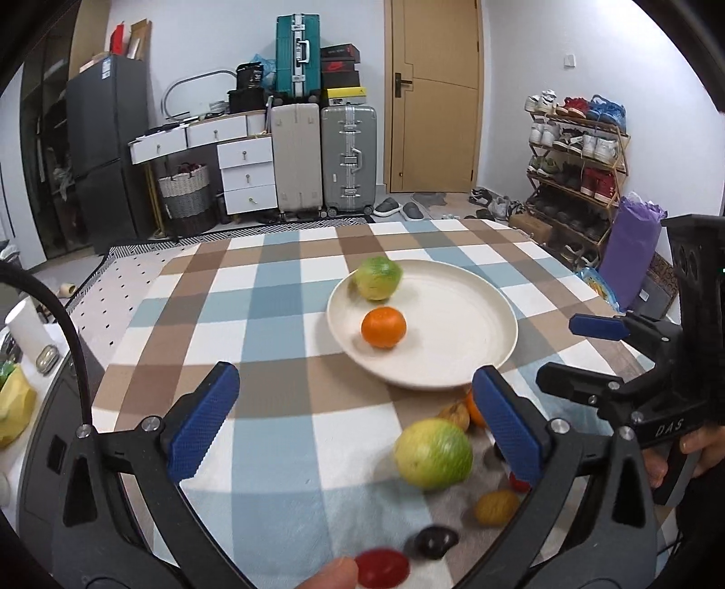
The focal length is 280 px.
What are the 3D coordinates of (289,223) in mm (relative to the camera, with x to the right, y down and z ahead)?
(-418, -382, 1723)

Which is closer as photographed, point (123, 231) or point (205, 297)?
point (205, 297)

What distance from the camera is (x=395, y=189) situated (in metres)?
2.317

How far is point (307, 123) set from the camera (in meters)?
1.457

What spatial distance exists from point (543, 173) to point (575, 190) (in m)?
0.253

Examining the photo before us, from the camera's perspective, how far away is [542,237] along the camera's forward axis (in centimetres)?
132.7

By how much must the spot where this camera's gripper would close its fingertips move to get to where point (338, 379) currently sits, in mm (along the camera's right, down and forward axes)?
(-14, 50, 105)

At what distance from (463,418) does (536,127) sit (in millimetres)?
1808

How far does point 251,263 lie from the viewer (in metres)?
0.410

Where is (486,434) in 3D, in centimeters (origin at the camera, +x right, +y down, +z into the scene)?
(10.5, 12.0, 18.0)

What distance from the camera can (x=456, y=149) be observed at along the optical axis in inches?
86.05

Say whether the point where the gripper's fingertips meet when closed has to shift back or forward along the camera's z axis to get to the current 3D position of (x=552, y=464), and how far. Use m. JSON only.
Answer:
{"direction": "back", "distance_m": 0.085}

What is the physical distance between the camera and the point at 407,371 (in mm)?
237

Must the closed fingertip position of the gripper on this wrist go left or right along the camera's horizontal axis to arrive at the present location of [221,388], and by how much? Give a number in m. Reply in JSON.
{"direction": "left", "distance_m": 0.050}

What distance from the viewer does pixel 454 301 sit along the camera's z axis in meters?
0.318

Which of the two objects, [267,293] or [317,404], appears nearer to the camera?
[317,404]

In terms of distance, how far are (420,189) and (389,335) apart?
235.7 centimetres

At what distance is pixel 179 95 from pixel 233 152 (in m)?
0.832

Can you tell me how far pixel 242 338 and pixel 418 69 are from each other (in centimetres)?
239.6

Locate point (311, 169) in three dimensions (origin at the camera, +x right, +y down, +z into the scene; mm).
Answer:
(-270, -715, 1631)

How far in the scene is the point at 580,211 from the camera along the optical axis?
120.8 cm

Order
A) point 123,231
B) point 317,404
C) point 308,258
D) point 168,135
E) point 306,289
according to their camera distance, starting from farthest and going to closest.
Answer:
point 123,231
point 168,135
point 308,258
point 306,289
point 317,404

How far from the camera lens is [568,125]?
1.095 meters

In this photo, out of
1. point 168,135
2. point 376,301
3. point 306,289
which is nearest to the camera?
point 376,301

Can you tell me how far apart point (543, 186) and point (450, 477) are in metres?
1.996

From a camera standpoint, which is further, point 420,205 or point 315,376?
point 420,205

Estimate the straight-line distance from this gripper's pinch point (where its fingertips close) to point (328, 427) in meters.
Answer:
0.102
